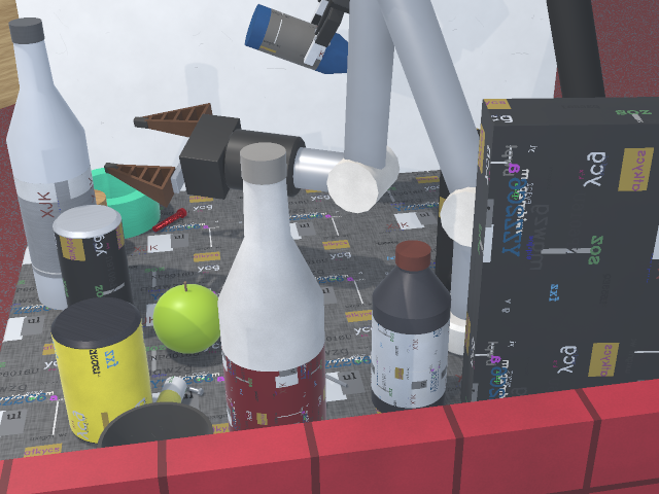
Depth to the bottle at (44, 157), please. Measure in cm. A rough figure will do.
89 centimetres
Depth to the box at (595, 239), please. Measure in cm. A rough figure will do.
70 centimetres
Depth to the bolt at (170, 219), please. Measure in cm. A rough figure will do.
114 centimetres
Depth to the spot at pixel (241, 348), please. Measure in cm. A rough figure will do.
63 centimetres
Depth to the spot at pixel (130, 196), please. Measure in cm. A rough figure will do.
111 centimetres
Depth to the spot at pixel (434, 364), please. Measure in cm. A rough figure will do.
79 centimetres
what depth is the spot at pixel (561, 226) at
Measure in cm. A rough figure will do.
69 centimetres
